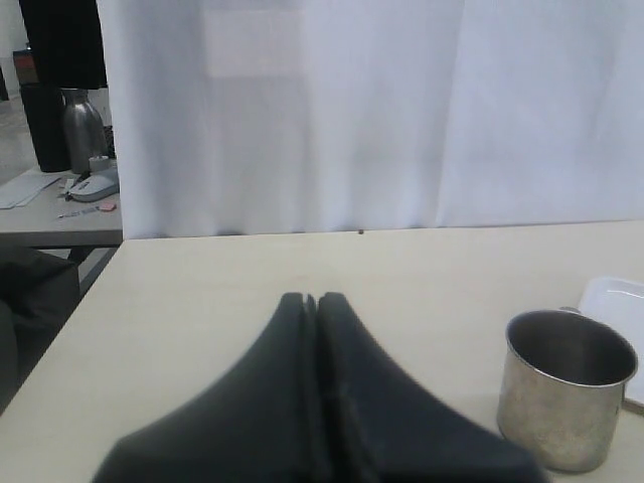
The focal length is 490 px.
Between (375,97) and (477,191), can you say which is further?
(477,191)

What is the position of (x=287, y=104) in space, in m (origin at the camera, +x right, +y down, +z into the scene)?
(-0.040, -0.140, 0.606)

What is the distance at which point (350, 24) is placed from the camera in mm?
575

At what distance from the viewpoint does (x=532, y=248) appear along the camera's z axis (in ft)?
2.078

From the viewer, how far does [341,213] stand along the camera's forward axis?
2.202ft

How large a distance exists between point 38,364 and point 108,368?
64mm

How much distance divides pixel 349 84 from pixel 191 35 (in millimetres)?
191

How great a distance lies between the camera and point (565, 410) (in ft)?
1.057

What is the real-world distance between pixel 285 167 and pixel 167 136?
150 millimetres

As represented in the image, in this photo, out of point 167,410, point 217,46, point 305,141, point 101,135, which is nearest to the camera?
point 167,410

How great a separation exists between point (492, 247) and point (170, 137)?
0.429 metres

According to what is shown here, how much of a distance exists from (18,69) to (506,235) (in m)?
3.557

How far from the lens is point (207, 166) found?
24.86 inches

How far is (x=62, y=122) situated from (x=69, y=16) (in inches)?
7.79

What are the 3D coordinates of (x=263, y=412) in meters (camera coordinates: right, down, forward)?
(-0.008, 0.025, 0.065)

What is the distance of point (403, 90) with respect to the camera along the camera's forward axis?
609mm

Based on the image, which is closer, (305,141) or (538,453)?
(538,453)

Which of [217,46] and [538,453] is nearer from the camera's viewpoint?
[538,453]

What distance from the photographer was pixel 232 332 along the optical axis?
0.484m

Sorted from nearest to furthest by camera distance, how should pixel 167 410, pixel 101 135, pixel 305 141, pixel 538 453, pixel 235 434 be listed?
pixel 235 434 → pixel 538 453 → pixel 167 410 → pixel 305 141 → pixel 101 135

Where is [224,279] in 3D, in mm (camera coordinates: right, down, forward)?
(-110, 70, 573)

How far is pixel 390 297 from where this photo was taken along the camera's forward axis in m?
0.537

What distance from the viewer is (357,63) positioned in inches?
23.34
